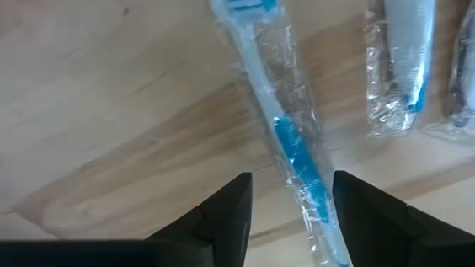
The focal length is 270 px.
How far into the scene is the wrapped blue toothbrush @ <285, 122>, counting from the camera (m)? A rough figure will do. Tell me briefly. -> 0.10 m, roughly.
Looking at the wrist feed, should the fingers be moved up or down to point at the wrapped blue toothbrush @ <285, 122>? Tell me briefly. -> Up, as the camera sees it.
